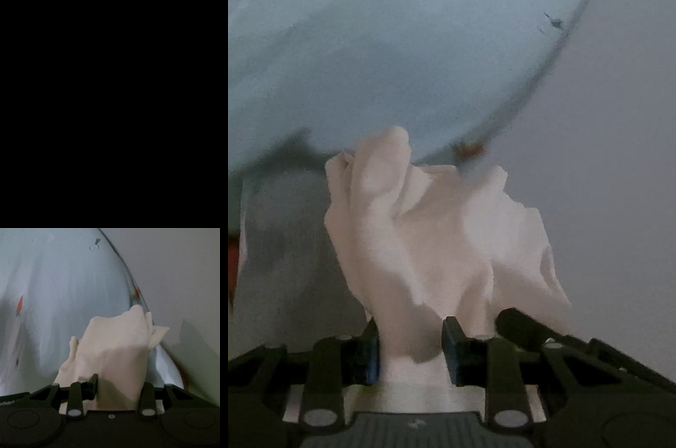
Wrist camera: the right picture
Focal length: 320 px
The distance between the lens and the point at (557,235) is 40.1 centimeters.
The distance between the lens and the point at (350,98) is 25.9 centimeters.
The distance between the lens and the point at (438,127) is 35.6 centimeters.
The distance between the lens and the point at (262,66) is 18.0 centimeters.
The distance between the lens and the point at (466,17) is 25.8 centimeters.
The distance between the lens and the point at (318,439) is 4.7 centimeters.
